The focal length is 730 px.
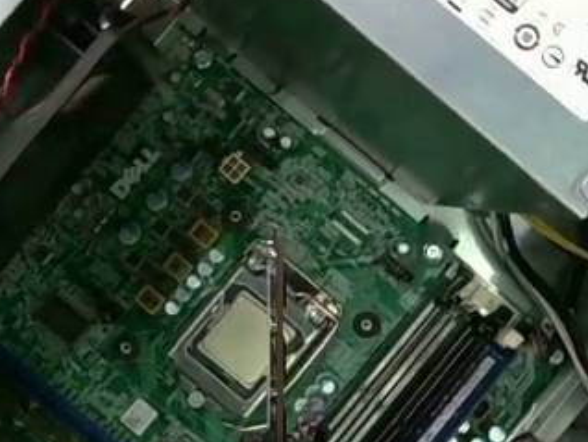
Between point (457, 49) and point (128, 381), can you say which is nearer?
point (457, 49)

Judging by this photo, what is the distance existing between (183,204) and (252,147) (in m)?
0.04

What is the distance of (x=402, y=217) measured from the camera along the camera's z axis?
1.082 ft

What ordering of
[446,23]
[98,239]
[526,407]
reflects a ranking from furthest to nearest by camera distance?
1. [526,407]
2. [98,239]
3. [446,23]

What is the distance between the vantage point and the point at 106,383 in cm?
32.0

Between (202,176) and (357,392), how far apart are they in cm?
11.6

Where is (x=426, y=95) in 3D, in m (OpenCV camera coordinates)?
(0.034, -0.032, 0.189)

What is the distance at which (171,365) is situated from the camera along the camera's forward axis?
322 mm

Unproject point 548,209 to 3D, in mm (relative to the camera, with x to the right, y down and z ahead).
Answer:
(68, -3, 203)

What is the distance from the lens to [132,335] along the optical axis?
1.048 ft

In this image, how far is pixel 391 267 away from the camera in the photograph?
326 millimetres

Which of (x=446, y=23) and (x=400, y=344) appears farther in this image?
(x=400, y=344)

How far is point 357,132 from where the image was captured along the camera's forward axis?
0.996ft

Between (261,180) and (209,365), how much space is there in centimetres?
8.3

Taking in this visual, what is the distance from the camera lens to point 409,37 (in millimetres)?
183

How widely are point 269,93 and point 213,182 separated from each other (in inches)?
1.85

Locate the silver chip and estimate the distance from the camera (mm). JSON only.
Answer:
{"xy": [235, 346], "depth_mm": 319}

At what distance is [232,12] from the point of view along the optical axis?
0.27 m
